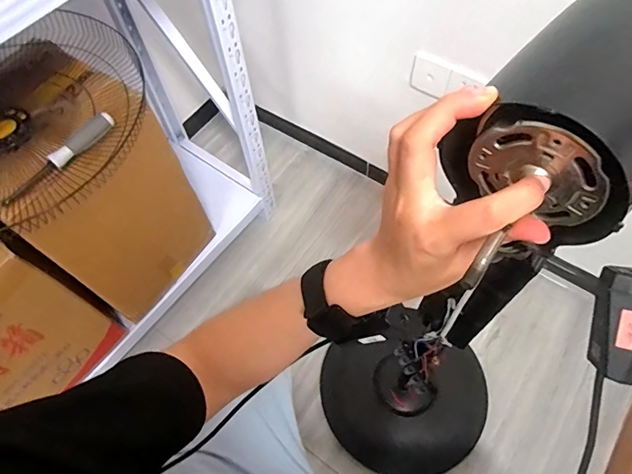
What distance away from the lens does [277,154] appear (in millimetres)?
1581

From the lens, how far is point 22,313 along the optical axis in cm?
79.6

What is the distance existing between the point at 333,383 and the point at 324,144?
75.0 cm

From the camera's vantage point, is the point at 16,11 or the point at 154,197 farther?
the point at 154,197

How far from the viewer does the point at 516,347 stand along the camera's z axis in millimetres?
1253

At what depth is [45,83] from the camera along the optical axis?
80.7cm

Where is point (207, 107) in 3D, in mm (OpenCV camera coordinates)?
(-395, -474, 1602)

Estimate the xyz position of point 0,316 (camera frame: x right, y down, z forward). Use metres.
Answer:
(-0.552, 0.139, 0.760)

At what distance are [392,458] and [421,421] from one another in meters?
0.117

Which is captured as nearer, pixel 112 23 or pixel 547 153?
pixel 547 153

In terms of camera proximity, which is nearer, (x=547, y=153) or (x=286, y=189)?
(x=547, y=153)

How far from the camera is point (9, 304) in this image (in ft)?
2.514

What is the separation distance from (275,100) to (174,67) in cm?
35.9

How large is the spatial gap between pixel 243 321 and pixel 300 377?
86.5 cm

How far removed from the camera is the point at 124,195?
85.4cm

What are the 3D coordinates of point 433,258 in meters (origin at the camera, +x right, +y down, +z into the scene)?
(0.072, 0.013, 0.274)

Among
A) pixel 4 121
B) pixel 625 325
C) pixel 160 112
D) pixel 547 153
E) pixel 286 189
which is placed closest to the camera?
pixel 547 153

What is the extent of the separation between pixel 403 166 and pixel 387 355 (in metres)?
0.962

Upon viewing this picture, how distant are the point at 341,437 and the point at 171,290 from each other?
577 mm

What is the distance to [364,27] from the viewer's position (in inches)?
48.30

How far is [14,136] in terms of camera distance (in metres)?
0.741

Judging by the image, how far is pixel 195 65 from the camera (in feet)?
3.293

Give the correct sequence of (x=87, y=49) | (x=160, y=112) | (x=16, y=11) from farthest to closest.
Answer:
(x=160, y=112) > (x=87, y=49) > (x=16, y=11)
